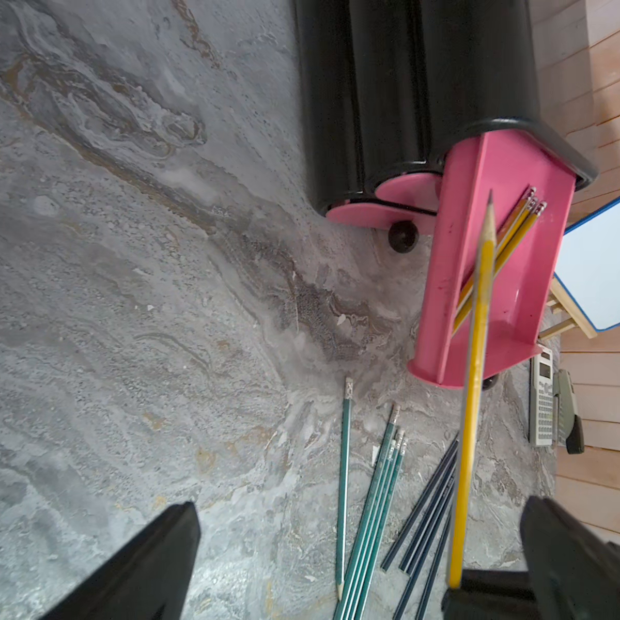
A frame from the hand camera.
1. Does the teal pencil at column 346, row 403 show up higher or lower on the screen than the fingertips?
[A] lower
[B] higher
[B]
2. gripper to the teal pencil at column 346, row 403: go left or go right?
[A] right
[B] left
[B]
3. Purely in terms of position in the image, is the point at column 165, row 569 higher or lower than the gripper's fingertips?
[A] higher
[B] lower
[B]
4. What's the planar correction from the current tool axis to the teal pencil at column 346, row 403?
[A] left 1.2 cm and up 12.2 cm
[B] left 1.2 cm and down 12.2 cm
[B]
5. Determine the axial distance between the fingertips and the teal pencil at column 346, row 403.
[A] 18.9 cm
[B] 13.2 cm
[A]
